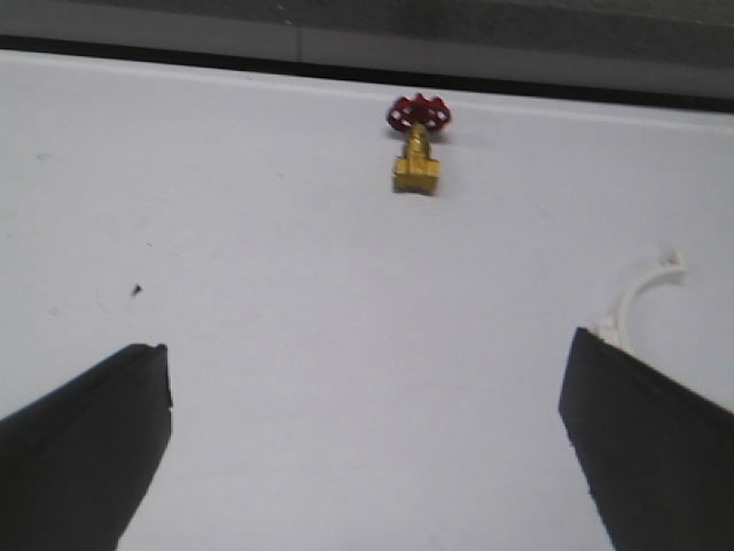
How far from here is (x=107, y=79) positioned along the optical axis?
0.486 m

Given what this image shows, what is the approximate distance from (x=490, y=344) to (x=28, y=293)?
1.015ft

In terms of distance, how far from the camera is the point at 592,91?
0.515 meters

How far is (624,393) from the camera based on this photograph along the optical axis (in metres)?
0.086

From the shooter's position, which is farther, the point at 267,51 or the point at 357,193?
the point at 267,51

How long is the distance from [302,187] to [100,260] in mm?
153

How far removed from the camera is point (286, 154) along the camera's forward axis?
1.501ft

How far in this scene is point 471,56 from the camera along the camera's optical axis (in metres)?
0.489

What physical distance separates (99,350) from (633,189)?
16.39 inches

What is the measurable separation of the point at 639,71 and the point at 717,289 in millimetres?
200

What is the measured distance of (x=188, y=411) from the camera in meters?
0.341

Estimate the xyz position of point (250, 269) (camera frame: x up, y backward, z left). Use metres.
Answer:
(-0.014, -0.398, 0.083)

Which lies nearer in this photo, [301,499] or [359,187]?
[301,499]

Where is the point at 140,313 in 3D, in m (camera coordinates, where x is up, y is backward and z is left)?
(-0.042, -0.373, 0.150)

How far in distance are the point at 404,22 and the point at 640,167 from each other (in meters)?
0.231

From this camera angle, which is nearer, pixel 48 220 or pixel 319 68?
pixel 48 220

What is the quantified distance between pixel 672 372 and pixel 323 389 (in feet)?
0.764

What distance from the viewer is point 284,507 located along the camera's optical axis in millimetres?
316

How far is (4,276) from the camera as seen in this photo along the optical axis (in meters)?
0.380

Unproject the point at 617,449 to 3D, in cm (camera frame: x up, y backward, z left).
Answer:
(-3.0, -8.6, -3.8)

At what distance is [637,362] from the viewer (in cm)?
8.9

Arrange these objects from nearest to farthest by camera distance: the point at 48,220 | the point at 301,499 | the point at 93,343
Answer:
the point at 301,499
the point at 93,343
the point at 48,220

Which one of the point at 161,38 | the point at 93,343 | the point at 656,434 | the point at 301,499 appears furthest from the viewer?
the point at 161,38
